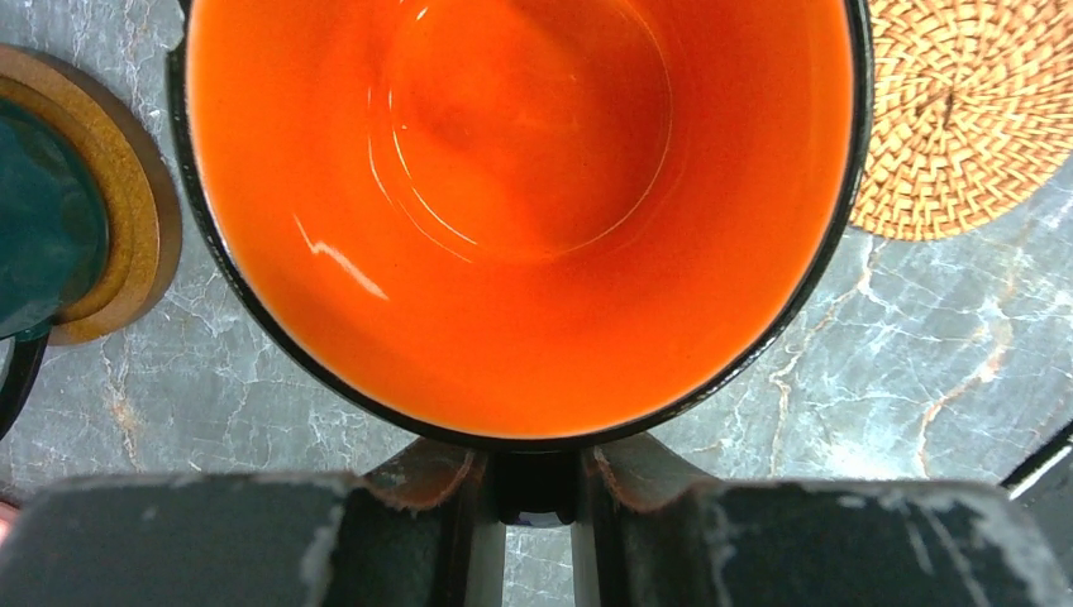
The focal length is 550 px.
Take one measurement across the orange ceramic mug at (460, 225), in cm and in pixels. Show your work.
Real span ≈ 9.3 cm
Edges: (200, 225), (844, 225)
Span in pixels = 844 - 200 = 644 px
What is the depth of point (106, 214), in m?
0.20
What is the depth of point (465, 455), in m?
0.09
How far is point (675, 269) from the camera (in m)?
0.11
